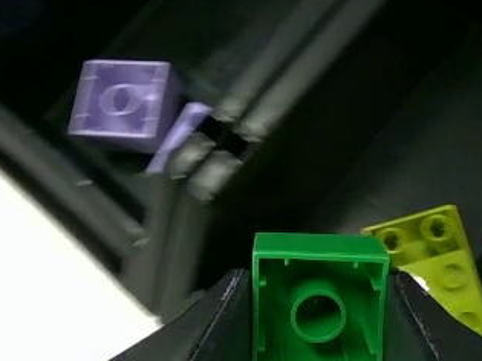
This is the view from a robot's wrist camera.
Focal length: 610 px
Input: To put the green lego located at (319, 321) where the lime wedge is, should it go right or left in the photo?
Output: right
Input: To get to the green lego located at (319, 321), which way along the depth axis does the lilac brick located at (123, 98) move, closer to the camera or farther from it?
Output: closer
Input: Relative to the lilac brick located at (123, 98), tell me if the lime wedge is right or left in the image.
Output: right
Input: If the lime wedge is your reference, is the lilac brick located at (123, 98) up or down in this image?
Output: up
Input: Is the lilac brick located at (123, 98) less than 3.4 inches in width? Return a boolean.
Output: true
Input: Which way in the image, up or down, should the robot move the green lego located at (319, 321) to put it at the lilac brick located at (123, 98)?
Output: up
